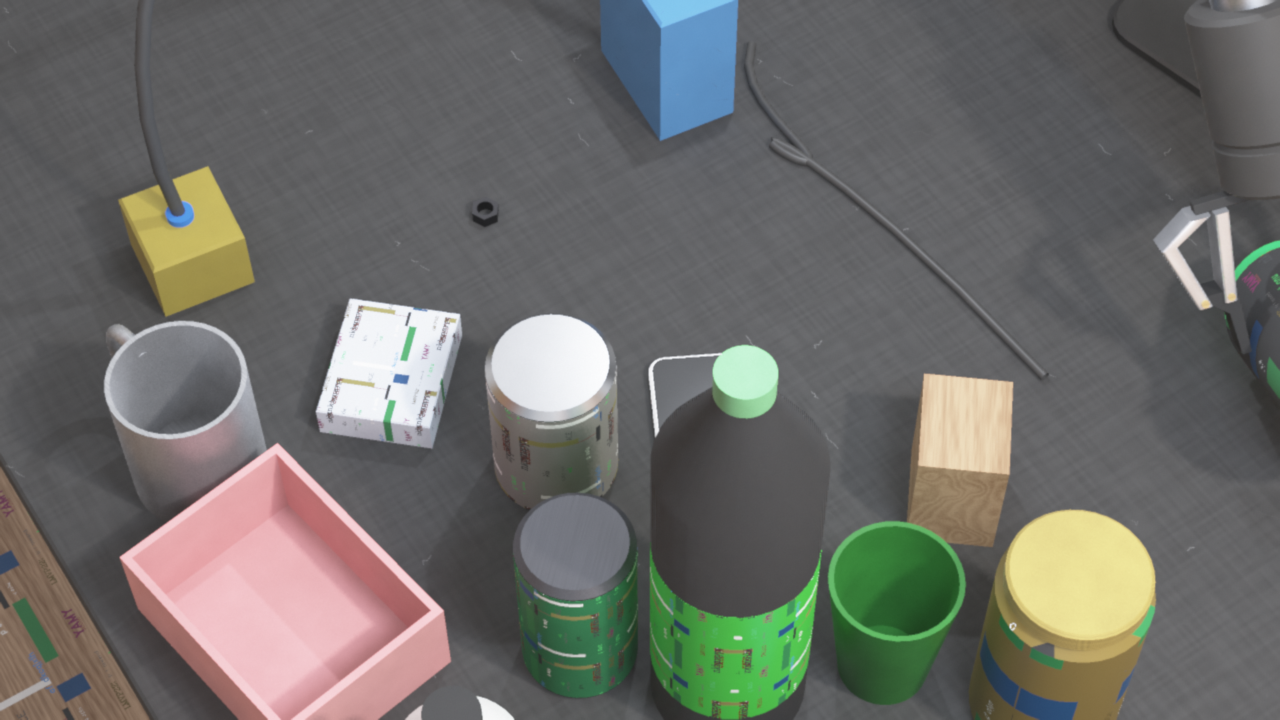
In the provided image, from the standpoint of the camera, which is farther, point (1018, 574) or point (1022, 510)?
point (1022, 510)

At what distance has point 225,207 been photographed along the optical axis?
1.513m

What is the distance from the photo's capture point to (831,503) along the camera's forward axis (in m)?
1.449

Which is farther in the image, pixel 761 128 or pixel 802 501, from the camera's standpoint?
pixel 761 128

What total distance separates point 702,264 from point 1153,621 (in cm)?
36.2

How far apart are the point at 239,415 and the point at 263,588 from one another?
10.6cm

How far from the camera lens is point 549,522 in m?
1.301

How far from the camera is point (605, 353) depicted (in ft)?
4.517

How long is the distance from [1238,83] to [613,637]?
45.0cm

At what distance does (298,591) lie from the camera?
141.3 centimetres

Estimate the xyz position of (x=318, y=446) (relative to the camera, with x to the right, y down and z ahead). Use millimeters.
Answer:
(-194, 52, 1473)

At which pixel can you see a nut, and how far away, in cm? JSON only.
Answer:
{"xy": [485, 205], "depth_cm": 157.0}

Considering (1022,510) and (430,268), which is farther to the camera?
(430,268)

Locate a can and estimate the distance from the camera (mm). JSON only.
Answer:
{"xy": [552, 408], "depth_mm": 1356}

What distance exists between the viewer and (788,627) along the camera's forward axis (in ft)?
4.131

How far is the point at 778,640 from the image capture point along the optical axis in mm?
1264

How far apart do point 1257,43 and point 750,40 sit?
1.444 ft

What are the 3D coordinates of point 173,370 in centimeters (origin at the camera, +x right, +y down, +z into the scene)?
(-27.5, 0.6, 143.9)

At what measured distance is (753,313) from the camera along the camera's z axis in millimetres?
1527
